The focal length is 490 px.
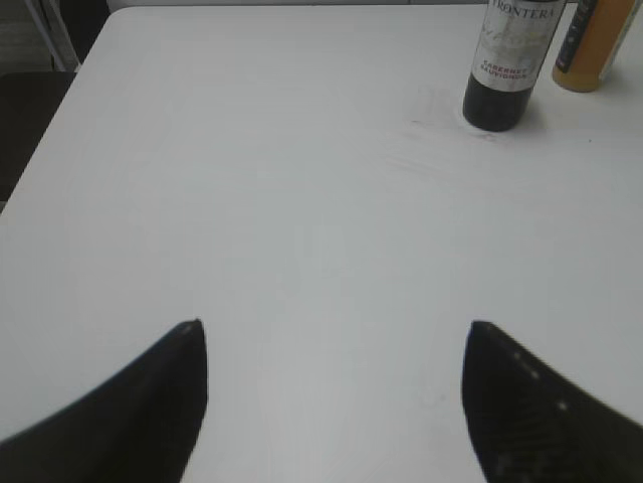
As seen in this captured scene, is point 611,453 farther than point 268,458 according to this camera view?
No

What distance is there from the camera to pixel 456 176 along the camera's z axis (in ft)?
1.447

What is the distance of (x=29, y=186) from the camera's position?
17.50 inches

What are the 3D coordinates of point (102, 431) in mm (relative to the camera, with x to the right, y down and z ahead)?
(-33, 30, 73)

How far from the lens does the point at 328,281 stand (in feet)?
1.228

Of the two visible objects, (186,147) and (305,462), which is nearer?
(305,462)

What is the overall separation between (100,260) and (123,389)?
1.109 ft

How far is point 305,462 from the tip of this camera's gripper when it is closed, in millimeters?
206

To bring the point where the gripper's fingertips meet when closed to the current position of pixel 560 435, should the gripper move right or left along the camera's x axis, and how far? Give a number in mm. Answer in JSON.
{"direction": "right", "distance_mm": 33}

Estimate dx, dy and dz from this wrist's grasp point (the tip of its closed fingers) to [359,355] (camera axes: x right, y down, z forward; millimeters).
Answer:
(21, 55, 216)

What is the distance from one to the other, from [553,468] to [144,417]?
2.62 inches

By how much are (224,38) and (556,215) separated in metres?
0.423

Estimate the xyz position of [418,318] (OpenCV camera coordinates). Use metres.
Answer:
(0.067, 0.065, 0.353)

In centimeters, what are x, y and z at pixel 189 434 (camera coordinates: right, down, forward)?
(-2.9, 4.5, 10.7)

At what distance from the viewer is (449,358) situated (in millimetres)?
333

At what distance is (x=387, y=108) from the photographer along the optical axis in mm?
506

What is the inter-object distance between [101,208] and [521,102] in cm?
38.4

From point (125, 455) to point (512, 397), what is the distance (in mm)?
68

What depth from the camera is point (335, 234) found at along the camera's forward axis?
1.322 ft

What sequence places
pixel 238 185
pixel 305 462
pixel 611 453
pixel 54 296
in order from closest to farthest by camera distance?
pixel 611 453
pixel 305 462
pixel 54 296
pixel 238 185

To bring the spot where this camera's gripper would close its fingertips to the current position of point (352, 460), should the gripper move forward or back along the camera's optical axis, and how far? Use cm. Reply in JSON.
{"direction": "forward", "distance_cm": 17.5}

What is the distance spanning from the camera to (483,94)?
1.482 ft

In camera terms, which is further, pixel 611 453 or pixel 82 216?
pixel 82 216

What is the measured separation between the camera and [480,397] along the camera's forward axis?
10.7 cm

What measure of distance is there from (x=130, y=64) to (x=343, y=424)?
462mm

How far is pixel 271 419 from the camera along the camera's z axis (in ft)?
1.022

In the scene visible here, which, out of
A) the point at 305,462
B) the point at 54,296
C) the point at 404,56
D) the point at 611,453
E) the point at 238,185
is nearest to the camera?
the point at 611,453
